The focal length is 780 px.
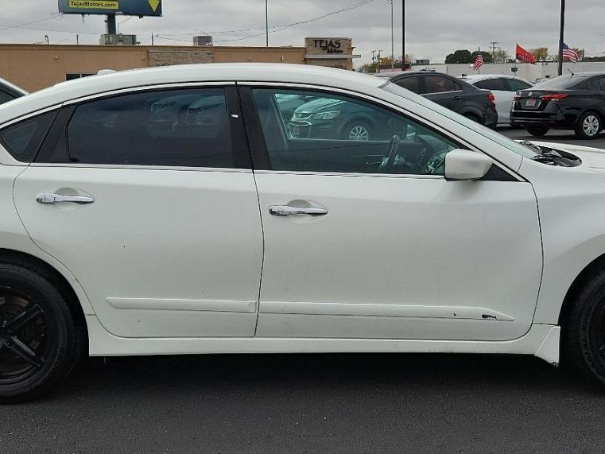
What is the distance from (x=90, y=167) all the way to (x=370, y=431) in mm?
1706

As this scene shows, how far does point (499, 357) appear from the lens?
4.20 metres

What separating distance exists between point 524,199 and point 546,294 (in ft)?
1.44

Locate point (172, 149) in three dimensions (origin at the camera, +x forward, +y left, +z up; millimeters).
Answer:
(3562, 599, 356)

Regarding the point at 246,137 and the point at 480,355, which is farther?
the point at 480,355

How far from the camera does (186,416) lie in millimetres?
3536

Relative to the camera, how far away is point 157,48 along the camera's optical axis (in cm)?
4615

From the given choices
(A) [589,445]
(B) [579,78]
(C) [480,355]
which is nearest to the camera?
(A) [589,445]

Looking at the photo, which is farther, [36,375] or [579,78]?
[579,78]

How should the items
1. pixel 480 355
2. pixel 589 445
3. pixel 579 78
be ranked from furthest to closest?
pixel 579 78, pixel 480 355, pixel 589 445

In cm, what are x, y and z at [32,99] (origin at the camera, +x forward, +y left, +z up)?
(365, 127, 60)

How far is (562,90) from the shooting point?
57.9 feet

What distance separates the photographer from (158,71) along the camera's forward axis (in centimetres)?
377

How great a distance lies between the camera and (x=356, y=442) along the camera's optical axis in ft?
10.7

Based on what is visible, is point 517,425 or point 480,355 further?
point 480,355

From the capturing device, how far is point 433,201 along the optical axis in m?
3.42

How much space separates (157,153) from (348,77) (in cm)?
98

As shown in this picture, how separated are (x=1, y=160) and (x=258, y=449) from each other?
1.74m

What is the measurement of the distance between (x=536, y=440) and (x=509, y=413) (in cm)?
25

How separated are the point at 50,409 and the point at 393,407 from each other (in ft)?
5.17

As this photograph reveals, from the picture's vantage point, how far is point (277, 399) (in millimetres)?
3706

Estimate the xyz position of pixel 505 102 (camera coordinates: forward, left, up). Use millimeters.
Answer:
(20779, -5475, 3377)

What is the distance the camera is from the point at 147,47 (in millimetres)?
45474
